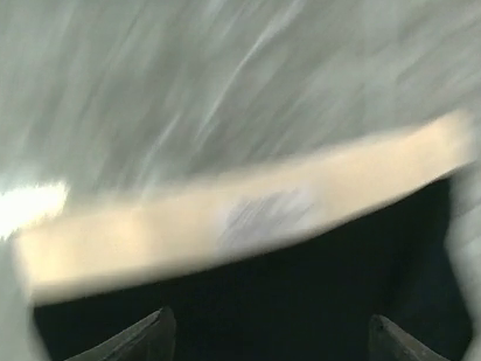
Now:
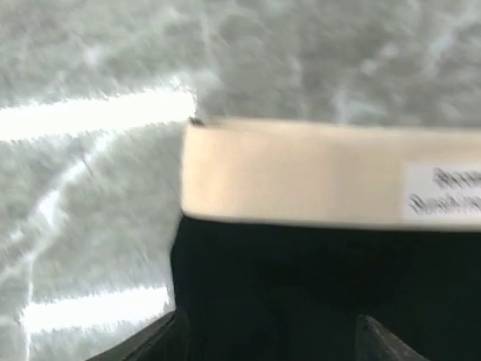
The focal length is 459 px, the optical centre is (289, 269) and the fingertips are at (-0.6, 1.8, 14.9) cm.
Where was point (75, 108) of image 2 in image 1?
out of view
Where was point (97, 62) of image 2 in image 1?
out of view
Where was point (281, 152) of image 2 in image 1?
[102, 224]
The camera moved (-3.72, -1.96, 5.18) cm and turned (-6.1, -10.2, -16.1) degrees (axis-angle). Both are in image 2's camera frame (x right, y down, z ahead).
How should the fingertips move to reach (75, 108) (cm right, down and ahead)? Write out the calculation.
In image 1: out of view, so can't triangulate
Estimated depth ~ 18.7 cm
Right of the camera ~ -8.8 cm
Down from the camera ~ -6.7 cm
Offset = (right, down, depth) - fingertips = (-8.8, -6.7, 18.7) - (-0.6, 1.8, 14.9) = (-8.2, -8.5, 3.8) cm
Would closing now pinch that exact spot? no
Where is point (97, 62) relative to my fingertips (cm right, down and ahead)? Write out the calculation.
In image 1: out of view, so can't triangulate
Estimated depth ~ 18.3 cm
Right of the camera ~ -7.7 cm
Down from the camera ~ -8.4 cm
Offset = (right, down, depth) - fingertips = (-7.7, -8.4, 18.3) - (-0.6, 1.8, 14.9) = (-7.1, -10.2, 3.4) cm
Would closing now pinch that exact spot? no
